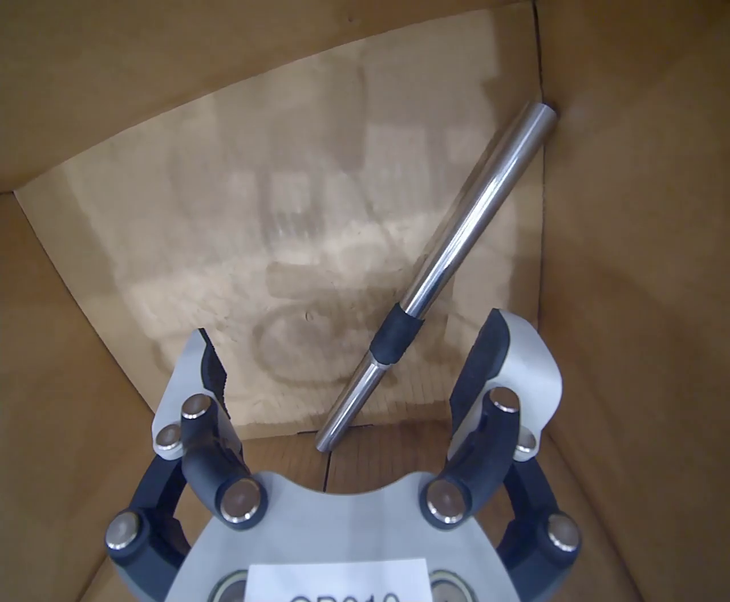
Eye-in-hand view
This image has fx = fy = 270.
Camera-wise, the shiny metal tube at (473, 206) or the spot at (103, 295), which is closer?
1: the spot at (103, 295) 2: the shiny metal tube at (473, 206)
2
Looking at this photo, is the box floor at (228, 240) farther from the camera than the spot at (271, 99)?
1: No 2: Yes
2
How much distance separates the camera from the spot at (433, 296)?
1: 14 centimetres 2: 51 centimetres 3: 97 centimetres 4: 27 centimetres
1
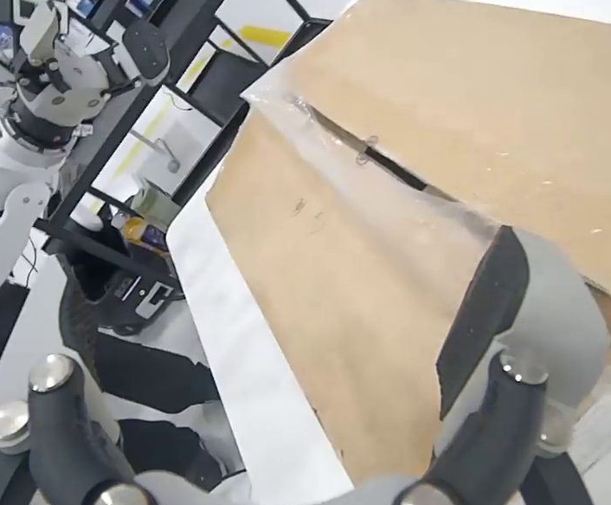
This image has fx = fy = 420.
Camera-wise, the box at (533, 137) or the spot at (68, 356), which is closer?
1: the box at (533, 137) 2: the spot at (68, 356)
2
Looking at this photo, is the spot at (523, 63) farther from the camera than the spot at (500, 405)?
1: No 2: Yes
2
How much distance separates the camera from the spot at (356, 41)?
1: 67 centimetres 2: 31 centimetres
2
